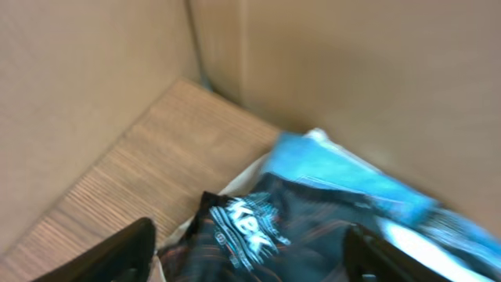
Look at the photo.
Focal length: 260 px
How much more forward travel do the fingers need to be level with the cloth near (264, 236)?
10.9 cm
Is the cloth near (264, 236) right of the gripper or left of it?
right
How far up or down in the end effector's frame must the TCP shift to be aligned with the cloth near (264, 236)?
down by 11.8 cm
